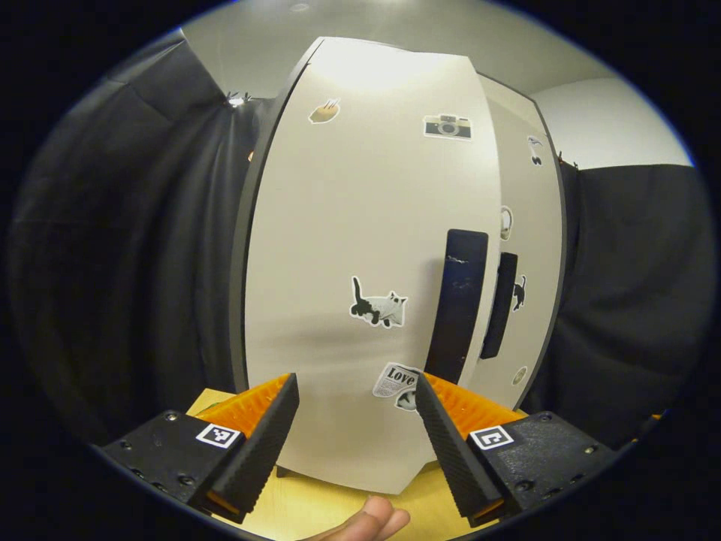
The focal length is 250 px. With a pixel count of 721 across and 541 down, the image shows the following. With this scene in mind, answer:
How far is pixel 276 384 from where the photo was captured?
128 millimetres

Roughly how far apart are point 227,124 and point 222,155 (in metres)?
0.19

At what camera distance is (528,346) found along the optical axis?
0.35m

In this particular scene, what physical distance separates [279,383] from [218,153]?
1.02 meters

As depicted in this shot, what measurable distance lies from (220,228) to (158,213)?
274mm

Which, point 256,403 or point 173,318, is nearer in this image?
point 256,403

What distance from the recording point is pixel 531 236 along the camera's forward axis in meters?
0.32

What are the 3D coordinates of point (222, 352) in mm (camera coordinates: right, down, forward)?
(-540, 360, 777)

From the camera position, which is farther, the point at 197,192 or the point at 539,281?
the point at 197,192

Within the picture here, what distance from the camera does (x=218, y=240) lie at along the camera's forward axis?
2.547 ft

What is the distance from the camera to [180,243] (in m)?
0.65

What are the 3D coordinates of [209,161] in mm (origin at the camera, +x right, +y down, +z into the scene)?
(-592, -488, 713)

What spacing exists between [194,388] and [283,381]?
0.90 m

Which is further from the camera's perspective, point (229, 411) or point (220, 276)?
point (220, 276)

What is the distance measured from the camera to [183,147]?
539 mm

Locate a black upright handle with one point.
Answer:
(456, 304)

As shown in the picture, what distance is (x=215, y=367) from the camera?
760mm

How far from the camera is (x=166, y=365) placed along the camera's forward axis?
0.55m
